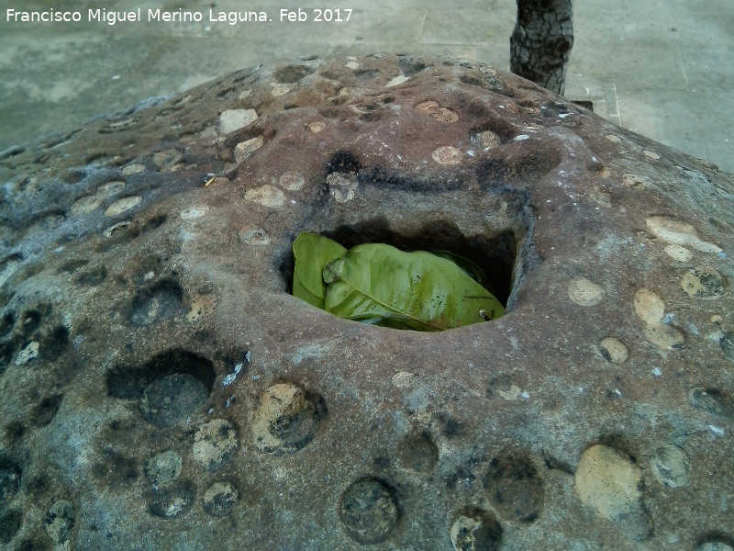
Question: Estimate the physical length of the cluster of green leaves at (392, 286) from the picture.
Answer: 156 mm

Question: Would you mind estimating how wide the white pebble in stone at (613, 489) is?
Answer: 39 mm

Question: How wide must the gripper open to fit around the circular cavity at (284, 420)?
Answer: 46 mm

Question: Which is nearer to us in this shot, the carved hole in stone at (430, 241) or the circular cavity at (284, 420)?
Answer: The circular cavity

Question: How long would the carved hole in stone at (430, 241) be if I held it up to a ruler?
Answer: 177 mm

